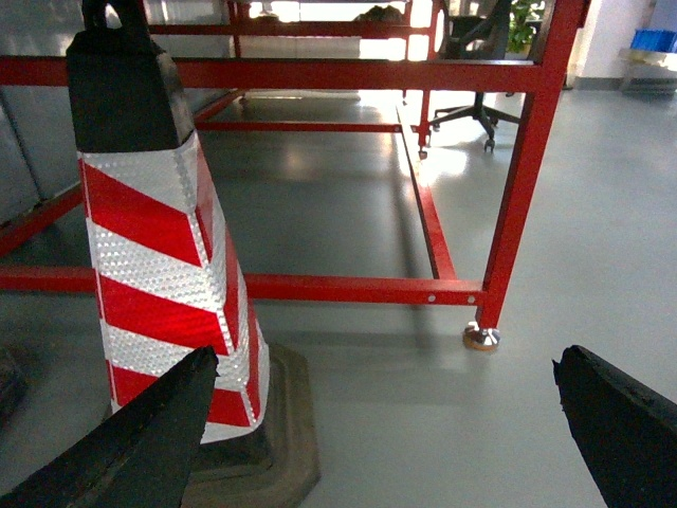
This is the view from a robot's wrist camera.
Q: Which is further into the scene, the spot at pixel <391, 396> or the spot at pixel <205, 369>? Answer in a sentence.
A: I'd go with the spot at pixel <391, 396>.
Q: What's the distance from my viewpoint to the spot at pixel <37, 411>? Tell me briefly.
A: 78.6cm or so.
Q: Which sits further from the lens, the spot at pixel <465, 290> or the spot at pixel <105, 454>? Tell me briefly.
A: The spot at pixel <465, 290>, by depth.
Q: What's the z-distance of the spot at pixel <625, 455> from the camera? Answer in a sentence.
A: I'd say 8.0cm.
